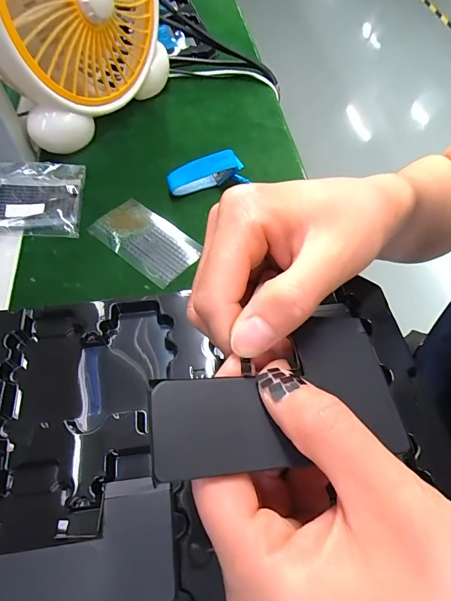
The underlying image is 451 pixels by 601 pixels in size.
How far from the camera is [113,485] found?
20.6cm

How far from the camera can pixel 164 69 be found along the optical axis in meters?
0.471

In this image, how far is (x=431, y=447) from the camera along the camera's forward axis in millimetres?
231

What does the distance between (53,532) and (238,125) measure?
43.8 cm

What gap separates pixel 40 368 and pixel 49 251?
131 millimetres

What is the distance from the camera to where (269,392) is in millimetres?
125

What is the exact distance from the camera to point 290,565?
0.096 m

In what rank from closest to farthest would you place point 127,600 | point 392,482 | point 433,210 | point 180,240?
point 392,482
point 127,600
point 433,210
point 180,240

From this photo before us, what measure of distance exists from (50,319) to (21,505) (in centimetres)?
11.8

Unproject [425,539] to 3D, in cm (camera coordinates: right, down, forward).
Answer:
(5.1, 6.0, 9.1)

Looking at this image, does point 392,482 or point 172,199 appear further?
point 172,199

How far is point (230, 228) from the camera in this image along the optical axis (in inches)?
5.73

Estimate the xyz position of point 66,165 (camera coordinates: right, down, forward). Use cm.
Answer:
(-17.0, -14.4, 38.8)

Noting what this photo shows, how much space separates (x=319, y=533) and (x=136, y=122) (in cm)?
46.6

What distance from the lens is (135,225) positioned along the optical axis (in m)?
0.353

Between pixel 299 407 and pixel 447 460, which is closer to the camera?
pixel 299 407

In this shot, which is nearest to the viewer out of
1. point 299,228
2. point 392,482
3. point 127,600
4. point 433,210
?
point 392,482

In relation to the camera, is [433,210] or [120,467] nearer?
[120,467]

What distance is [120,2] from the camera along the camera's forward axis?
370 millimetres

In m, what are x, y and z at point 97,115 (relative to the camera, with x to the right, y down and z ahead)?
(-0.146, -0.211, 0.413)

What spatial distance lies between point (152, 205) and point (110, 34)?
184mm

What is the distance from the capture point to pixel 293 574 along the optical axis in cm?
9.4

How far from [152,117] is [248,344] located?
0.411 meters
